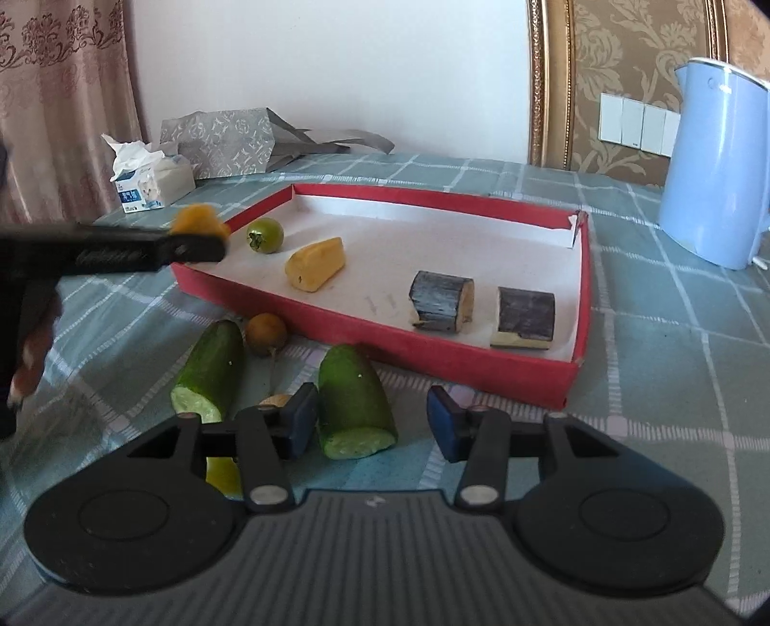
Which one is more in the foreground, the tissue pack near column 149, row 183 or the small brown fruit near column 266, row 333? The small brown fruit sits closer.
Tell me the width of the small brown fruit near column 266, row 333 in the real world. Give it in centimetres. Probably around 2.8 centimetres.
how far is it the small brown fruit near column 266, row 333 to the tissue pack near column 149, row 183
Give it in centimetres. Close to 47.3 centimetres.
